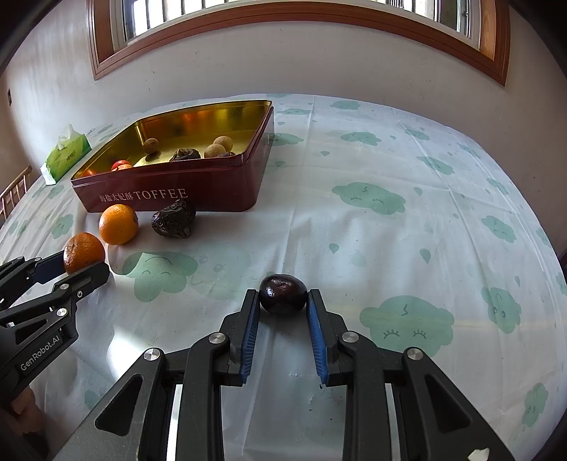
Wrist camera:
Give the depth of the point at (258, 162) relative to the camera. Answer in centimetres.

~18.9 cm

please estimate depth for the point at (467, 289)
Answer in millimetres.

~126 mm

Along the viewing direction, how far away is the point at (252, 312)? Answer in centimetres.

~10.0 cm

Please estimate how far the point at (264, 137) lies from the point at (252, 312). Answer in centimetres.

~16.9 cm

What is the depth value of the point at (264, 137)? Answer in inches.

~7.9 in

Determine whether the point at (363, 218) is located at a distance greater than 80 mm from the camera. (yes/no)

yes

